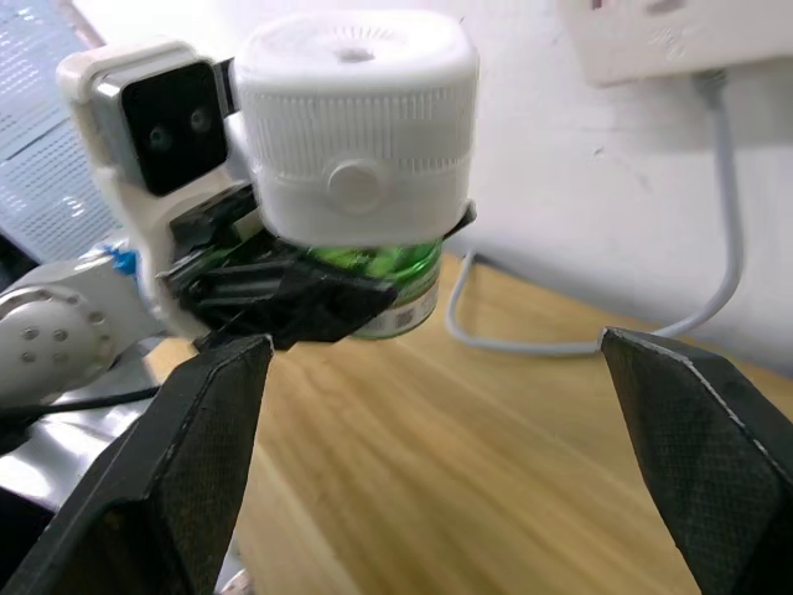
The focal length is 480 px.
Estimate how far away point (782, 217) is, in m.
0.218
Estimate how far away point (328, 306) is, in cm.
13.3
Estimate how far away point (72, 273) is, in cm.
22.1
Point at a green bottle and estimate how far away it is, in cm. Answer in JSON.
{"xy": [416, 272], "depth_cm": 13.3}
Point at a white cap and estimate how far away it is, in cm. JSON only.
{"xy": [356, 99], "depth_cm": 9.2}
